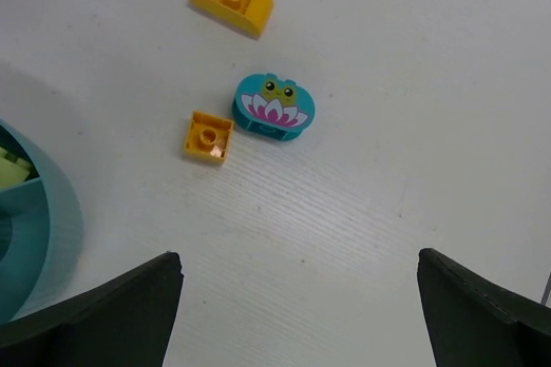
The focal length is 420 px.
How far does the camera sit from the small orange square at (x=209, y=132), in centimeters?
31.9
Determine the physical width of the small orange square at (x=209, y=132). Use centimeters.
3.2
